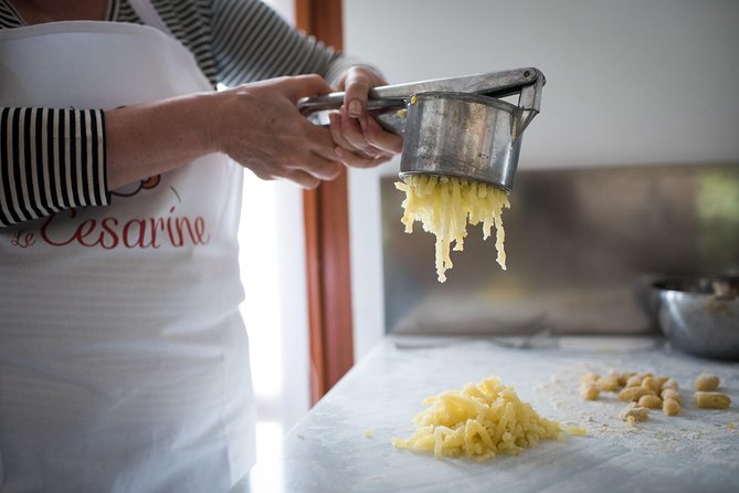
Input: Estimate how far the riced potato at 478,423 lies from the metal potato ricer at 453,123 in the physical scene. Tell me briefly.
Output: Roughly 24.8 cm in a straight line.
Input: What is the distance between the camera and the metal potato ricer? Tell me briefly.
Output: That's 66.1 cm.
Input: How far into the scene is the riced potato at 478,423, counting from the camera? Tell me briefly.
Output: About 71.1 cm.
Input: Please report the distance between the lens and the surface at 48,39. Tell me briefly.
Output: Estimated at 73.0 cm.
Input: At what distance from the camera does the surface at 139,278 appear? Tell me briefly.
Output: Roughly 74.7 cm.
